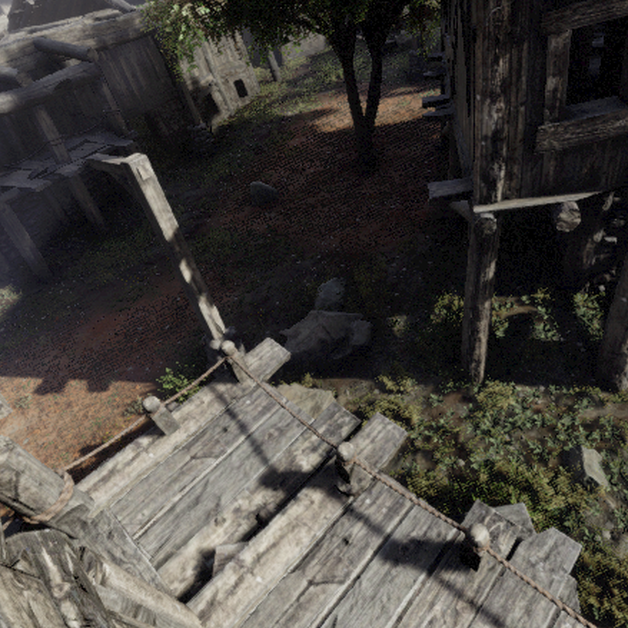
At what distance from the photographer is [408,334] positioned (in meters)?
9.36

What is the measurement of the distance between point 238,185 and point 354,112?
5136 millimetres

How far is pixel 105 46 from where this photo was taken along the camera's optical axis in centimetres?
1703

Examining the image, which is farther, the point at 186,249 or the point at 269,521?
the point at 186,249

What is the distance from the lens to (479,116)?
529 centimetres

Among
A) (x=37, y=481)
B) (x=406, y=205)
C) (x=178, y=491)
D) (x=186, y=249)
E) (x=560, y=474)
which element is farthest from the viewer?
(x=406, y=205)

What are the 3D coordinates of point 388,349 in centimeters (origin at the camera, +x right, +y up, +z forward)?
(154, -70, 921)

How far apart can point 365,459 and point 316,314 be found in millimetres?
5024

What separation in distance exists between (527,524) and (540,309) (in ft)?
16.5

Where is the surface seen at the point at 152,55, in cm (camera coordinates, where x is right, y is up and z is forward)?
(-651, 1060, 1866)

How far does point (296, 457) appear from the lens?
5.88 metres

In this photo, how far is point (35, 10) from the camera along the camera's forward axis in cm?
2199

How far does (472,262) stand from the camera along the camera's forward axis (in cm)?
661

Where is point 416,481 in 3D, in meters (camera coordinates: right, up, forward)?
(1.61, -2.55, 7.09)

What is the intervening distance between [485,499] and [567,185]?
437cm

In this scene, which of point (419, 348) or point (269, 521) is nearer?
point (269, 521)

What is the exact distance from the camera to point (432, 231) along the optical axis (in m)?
11.5

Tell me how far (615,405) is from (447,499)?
130 inches

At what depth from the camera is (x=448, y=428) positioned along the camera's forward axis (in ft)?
24.8

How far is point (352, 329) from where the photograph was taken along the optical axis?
30.0 feet

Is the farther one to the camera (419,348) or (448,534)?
(419,348)

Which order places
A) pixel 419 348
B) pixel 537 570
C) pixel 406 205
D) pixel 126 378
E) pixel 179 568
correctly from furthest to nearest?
pixel 406 205
pixel 126 378
pixel 419 348
pixel 179 568
pixel 537 570

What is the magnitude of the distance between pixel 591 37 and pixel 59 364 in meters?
13.6
